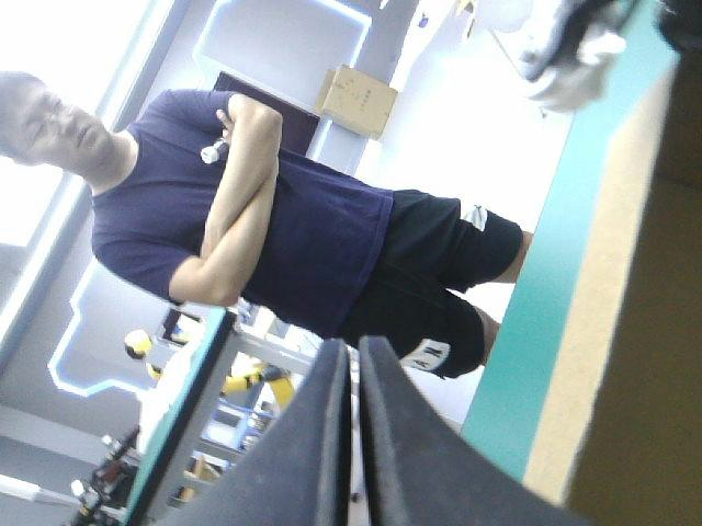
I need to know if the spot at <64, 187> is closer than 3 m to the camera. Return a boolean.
false

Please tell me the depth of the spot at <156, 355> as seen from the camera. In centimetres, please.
It's roughly 301.0 cm from the lens.

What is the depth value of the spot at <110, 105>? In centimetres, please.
The spot at <110, 105> sits about 491.5 cm away.

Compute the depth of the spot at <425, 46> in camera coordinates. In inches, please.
185.7 in, roughly.

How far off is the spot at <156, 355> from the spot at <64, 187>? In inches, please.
They're about 100.1 in apart.

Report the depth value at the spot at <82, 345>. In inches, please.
Roughly 195.8 in.

